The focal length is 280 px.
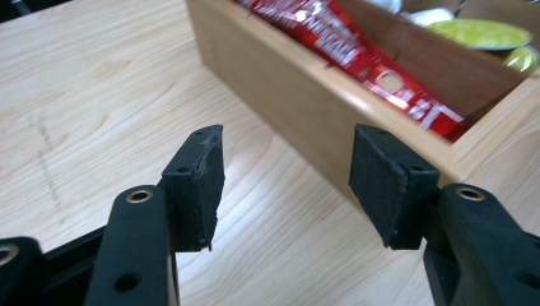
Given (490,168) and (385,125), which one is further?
(490,168)

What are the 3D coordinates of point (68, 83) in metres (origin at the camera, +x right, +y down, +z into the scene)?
(-0.192, -0.066, 0.261)

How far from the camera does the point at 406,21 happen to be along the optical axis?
16.8 centimetres

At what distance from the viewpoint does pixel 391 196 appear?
0.270 ft

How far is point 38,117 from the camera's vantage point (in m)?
0.23

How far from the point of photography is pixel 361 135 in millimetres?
100

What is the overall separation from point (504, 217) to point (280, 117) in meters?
0.15

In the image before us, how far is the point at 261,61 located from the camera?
0.572 ft

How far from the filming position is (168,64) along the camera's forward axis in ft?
0.89

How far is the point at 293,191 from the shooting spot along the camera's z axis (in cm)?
18.5

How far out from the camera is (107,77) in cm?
26.4

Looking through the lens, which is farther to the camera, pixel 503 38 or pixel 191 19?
pixel 191 19

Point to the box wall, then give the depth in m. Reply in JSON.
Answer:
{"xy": [287, 96], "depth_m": 0.172}

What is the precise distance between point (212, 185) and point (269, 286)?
0.09m

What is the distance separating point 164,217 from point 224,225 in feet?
0.37

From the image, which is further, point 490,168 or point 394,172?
point 490,168

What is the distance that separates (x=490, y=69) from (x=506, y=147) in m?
0.09

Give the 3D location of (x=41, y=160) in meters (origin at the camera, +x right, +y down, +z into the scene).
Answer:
(-0.174, 0.005, 0.209)
